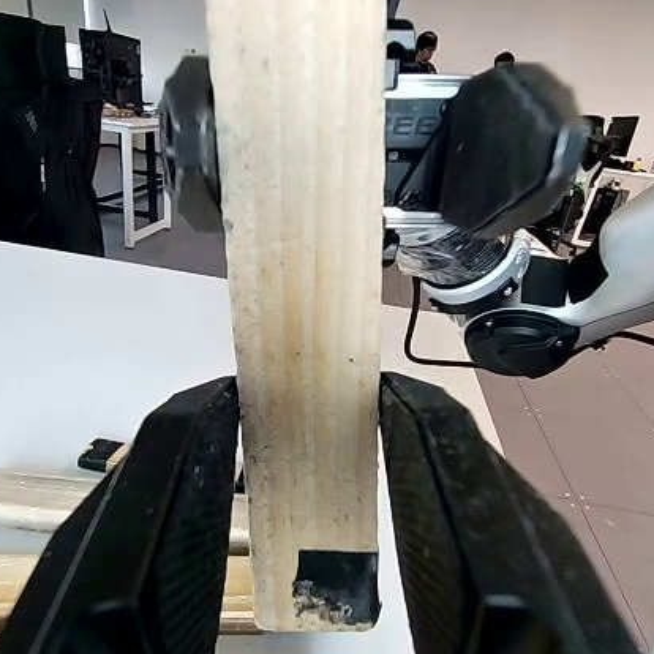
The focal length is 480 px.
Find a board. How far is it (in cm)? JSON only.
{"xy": [296, 15], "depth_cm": 7.5}
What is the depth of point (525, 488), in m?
0.06
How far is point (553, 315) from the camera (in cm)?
31.5
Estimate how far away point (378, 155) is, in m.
0.08
